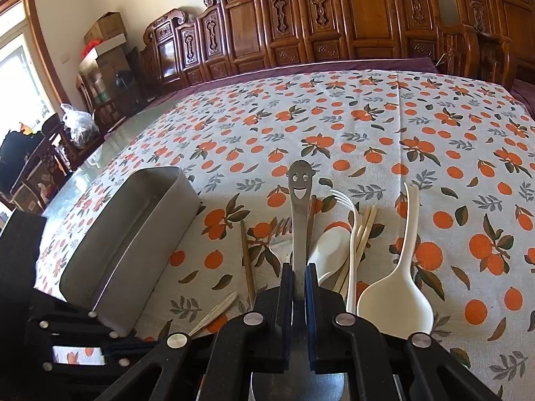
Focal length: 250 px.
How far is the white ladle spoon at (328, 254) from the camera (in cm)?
19.9
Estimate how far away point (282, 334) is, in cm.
7.5
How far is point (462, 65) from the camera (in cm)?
52.4
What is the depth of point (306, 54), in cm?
108.4
